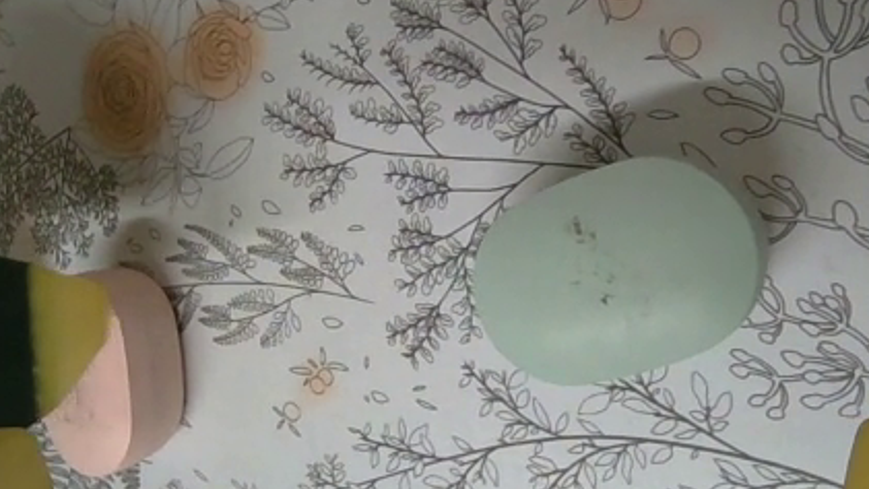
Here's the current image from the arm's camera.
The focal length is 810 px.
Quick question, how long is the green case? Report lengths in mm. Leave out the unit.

58

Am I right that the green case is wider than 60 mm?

nope

